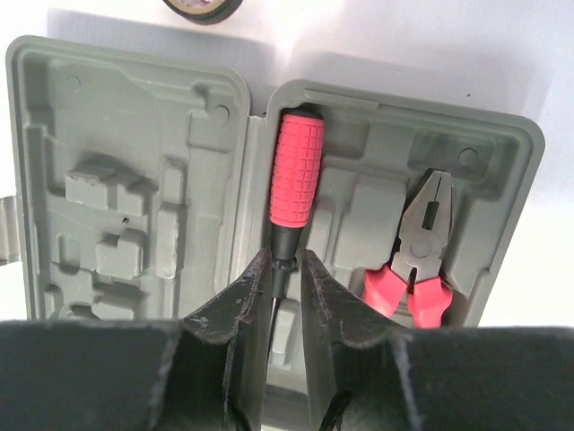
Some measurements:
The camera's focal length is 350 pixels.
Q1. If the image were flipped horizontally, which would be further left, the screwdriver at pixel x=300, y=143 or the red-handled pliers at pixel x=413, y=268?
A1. the red-handled pliers

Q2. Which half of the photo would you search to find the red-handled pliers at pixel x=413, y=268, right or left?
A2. right

